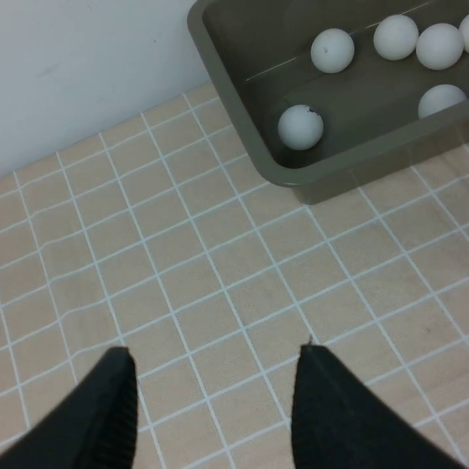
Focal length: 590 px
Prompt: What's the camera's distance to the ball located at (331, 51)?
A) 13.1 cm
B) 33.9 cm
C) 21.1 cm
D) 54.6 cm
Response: D

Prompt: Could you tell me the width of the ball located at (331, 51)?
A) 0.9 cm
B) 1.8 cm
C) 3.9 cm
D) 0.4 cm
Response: C

